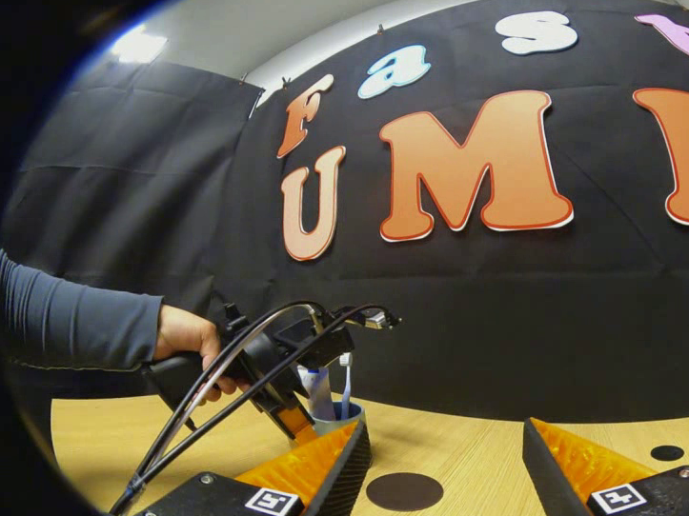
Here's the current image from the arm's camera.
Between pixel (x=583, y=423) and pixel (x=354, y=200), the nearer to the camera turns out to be pixel (x=583, y=423).
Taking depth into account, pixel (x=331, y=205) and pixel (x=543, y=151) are 19.1 in apart.
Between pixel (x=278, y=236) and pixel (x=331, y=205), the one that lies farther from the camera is pixel (x=278, y=236).
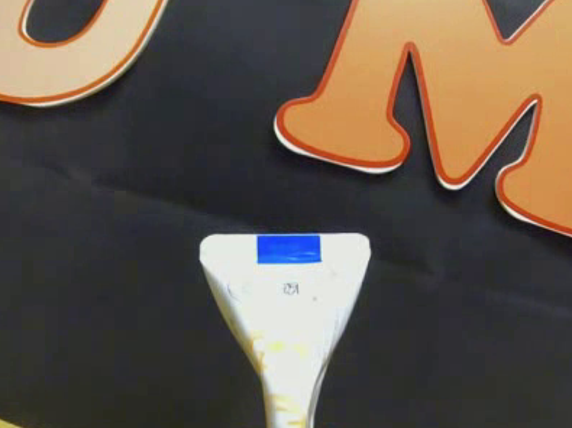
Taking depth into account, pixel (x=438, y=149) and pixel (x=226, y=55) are 8.9 in apart.
